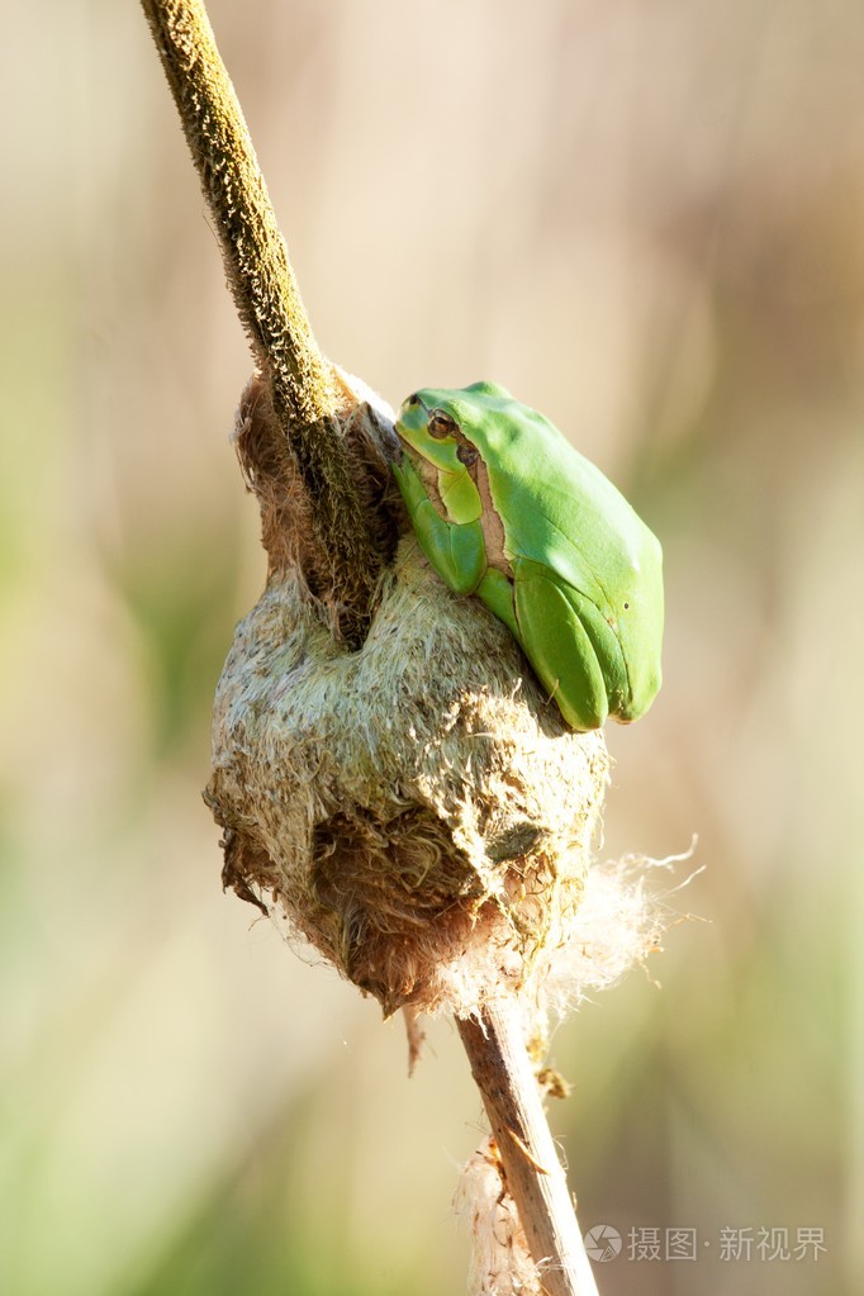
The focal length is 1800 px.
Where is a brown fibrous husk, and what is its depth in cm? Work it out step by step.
Position in the image: (398, 777)
Edges: (242, 408), (522, 995)
Size in pixels = sqrt((522 - 242)^2 + (995 - 408)^2) = 650 px
Actual size: about 7.3 cm
Depth = focal length * actual size / size in pixels = 1800 * 7.3 / 650 = 20.2 cm
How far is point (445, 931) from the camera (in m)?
0.21
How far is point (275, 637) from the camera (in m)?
0.21
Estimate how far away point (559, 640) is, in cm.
19.7
